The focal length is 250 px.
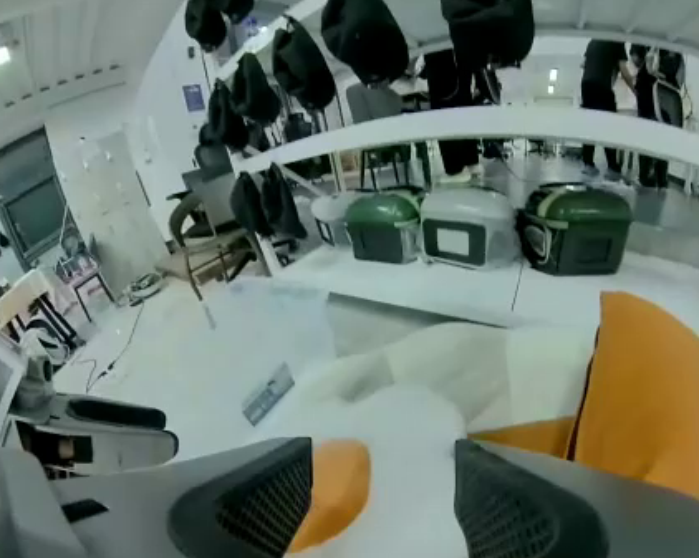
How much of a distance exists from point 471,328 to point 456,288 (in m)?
0.233

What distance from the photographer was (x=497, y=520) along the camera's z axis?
0.151 ft

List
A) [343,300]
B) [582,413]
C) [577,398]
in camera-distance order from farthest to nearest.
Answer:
1. [343,300]
2. [577,398]
3. [582,413]

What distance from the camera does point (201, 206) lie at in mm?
1372

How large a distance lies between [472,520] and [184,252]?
135.3 cm

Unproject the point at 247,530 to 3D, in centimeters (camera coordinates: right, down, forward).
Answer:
(-3.1, 6.8, 4.8)

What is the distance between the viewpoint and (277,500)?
0.062 m

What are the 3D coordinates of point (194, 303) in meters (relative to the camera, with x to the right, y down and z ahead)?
(-1.049, 0.140, 1.584)

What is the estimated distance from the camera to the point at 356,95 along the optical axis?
164.3 cm

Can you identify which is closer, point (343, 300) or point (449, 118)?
point (449, 118)

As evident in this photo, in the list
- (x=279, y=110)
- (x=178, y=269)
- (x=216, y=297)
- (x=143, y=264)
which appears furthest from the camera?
(x=143, y=264)

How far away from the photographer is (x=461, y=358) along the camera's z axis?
43.5cm

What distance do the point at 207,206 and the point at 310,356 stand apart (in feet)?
3.874

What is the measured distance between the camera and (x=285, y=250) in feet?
6.529

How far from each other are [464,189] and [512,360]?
1.906ft

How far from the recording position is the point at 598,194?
53.1 cm

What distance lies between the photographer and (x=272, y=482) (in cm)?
6.2

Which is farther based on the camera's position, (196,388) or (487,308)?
(196,388)

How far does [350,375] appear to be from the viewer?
1.447 ft

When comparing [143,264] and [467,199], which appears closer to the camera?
[467,199]

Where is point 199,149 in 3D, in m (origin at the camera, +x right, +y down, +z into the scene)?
(-1.132, -0.998, 1.728)

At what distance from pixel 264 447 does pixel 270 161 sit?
0.904 metres

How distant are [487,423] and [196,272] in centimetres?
209.5
